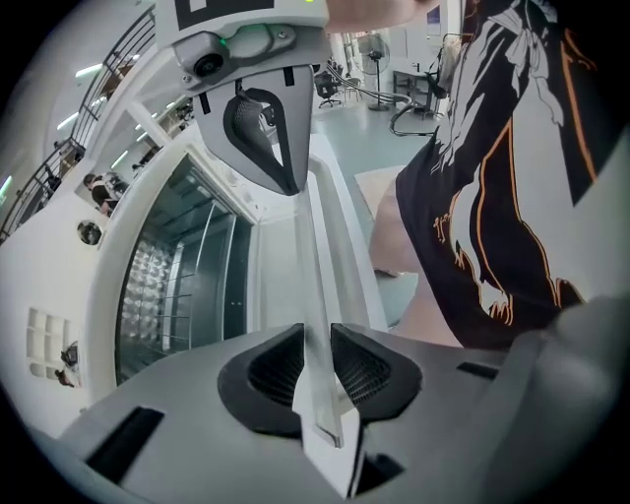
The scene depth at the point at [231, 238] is 0.275 m.
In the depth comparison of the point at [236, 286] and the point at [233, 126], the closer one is the point at [233, 126].
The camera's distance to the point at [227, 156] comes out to 0.096 m.
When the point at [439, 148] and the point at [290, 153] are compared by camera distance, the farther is the point at [439, 148].
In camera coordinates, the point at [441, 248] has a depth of 0.177 m.
